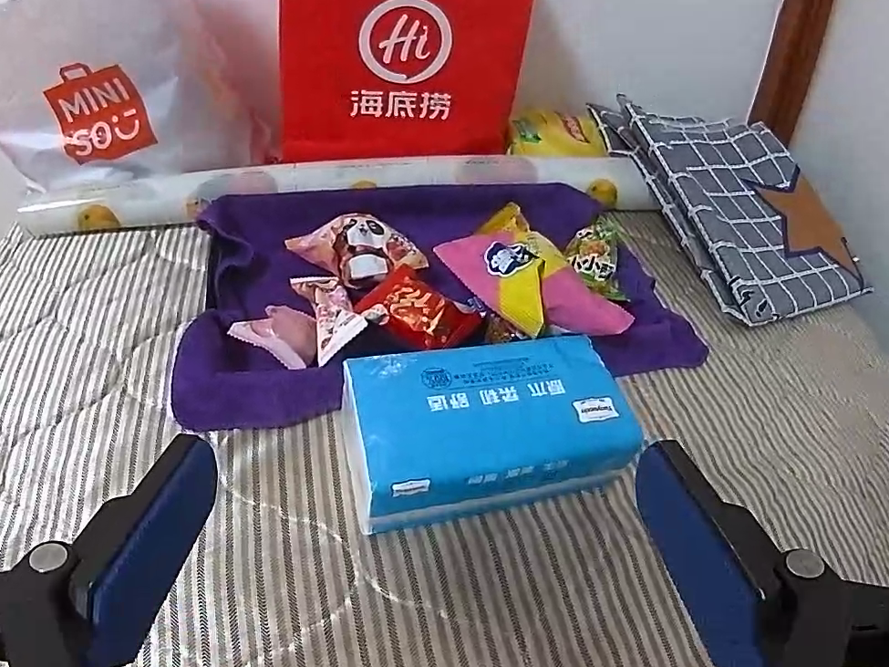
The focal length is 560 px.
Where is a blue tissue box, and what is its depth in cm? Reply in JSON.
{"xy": [459, 432], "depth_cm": 27.9}
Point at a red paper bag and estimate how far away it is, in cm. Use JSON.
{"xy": [403, 11], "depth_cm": 45.4}
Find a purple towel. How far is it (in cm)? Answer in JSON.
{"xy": [225, 382], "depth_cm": 31.3}
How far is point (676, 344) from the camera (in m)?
0.407
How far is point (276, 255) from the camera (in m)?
0.458
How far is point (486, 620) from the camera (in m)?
0.255
